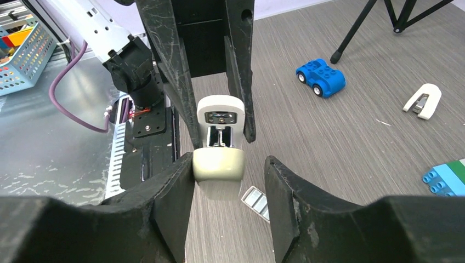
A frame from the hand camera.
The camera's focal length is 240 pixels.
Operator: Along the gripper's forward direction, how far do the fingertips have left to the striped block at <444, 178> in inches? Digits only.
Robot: 2.9
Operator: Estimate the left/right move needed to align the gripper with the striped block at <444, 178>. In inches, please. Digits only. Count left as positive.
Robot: -11.4
